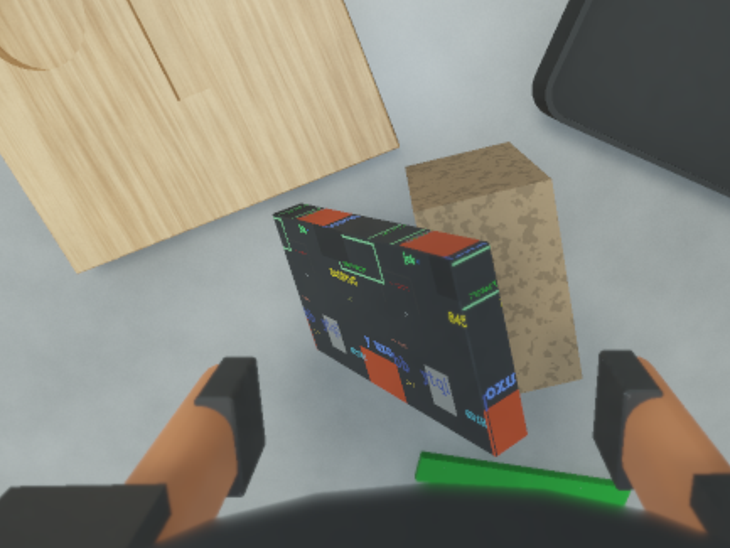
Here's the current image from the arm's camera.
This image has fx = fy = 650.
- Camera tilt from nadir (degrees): 21
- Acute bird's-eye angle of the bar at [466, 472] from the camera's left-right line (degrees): 11
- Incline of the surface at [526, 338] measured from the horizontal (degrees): 0
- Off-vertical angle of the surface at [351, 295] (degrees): 32
